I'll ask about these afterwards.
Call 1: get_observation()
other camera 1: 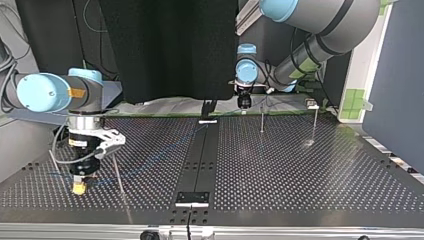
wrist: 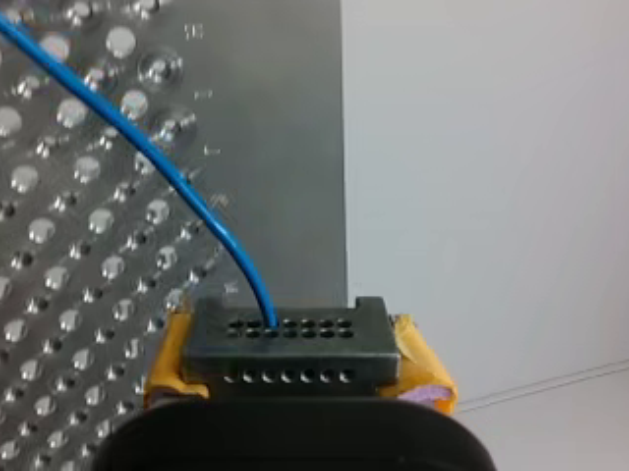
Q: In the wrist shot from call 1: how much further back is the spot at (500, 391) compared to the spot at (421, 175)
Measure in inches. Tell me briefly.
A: About 13.1 inches.
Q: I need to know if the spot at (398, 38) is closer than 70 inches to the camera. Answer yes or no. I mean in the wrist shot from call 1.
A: yes
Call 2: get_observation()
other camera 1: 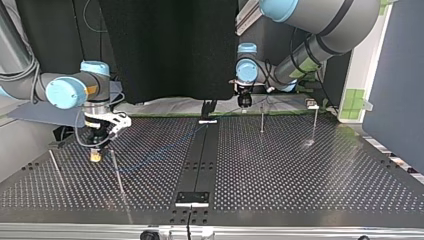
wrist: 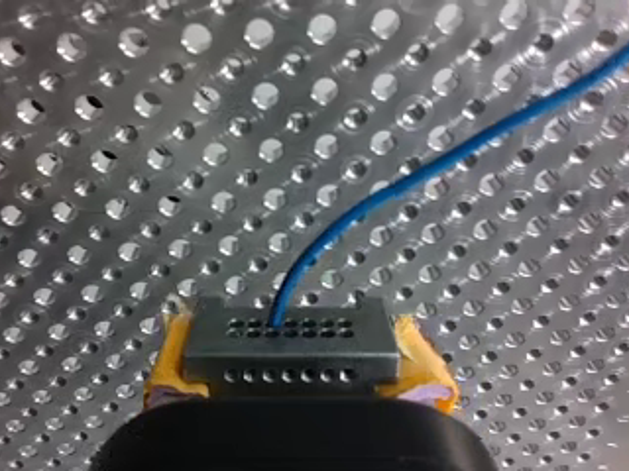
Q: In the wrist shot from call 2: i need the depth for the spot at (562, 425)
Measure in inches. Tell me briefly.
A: Maybe 12.0 inches.
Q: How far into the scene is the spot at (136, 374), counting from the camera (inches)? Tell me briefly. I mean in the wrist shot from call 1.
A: Somewhere near 9.5 inches.
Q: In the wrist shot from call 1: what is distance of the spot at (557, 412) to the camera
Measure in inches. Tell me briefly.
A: Somewhere near 51.6 inches.
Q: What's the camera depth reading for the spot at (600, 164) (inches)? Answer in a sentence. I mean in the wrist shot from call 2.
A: That's 8.7 inches.
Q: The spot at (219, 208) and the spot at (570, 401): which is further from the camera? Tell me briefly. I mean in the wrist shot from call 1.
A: Probably the spot at (570, 401).
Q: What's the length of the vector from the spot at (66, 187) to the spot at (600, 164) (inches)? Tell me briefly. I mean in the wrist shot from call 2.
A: Just about 7.7 inches.
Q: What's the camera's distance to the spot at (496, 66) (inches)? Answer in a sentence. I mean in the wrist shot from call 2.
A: It's about 7.9 inches away.
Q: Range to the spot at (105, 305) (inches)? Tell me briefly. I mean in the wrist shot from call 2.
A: About 9.7 inches.
